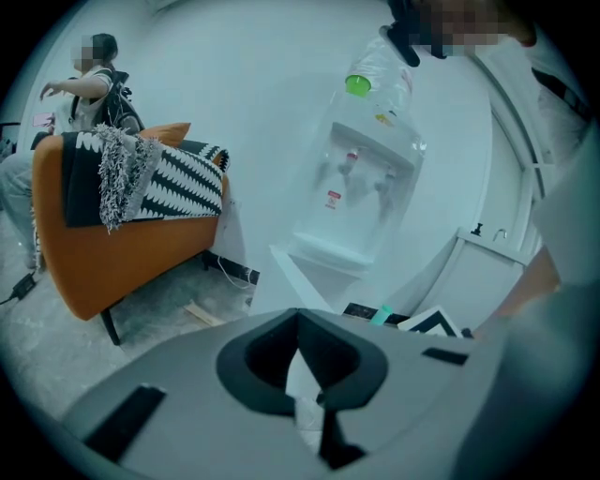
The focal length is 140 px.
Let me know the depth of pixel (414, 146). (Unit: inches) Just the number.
10.7
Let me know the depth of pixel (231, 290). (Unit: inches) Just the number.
26.5
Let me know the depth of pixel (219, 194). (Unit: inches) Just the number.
19.5
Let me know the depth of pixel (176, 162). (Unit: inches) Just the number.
11.0
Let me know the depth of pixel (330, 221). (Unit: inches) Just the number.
14.5
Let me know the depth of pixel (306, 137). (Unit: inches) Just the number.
21.9
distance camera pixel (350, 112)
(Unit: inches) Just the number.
10.1
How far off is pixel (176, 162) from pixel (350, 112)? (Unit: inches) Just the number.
18.1
